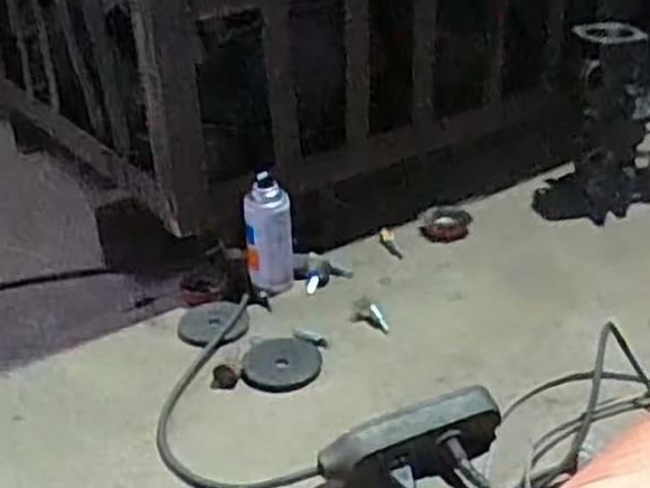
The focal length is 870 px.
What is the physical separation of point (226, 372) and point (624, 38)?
0.757 metres

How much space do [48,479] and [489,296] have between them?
0.581 meters

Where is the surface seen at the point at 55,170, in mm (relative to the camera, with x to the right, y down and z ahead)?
(-532, -144, 1703)

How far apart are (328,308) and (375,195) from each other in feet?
0.813

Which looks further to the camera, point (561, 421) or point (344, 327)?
point (344, 327)

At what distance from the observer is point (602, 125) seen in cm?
130.2

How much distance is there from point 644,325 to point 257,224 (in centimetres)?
48.4

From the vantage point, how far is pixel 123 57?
1.194 metres

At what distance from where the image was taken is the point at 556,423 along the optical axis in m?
0.889

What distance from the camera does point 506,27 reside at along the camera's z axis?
123.4 centimetres

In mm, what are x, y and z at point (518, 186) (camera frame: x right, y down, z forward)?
(312, -93, 1399)

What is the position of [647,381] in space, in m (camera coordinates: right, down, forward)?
(0.346, 0.147, 0.936)

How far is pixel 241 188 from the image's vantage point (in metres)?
1.130

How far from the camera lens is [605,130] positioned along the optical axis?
1.312m

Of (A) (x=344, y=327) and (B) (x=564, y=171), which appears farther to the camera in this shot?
(B) (x=564, y=171)

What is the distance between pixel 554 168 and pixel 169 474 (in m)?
0.878

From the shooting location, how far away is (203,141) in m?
1.027

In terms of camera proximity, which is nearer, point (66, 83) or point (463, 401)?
point (463, 401)

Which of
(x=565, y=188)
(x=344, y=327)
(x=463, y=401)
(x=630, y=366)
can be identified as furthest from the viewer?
(x=565, y=188)

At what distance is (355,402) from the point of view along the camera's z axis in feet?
3.053

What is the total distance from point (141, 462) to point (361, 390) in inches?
9.72

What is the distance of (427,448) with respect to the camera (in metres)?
0.818

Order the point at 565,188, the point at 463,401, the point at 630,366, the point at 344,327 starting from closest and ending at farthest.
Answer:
the point at 463,401
the point at 630,366
the point at 344,327
the point at 565,188
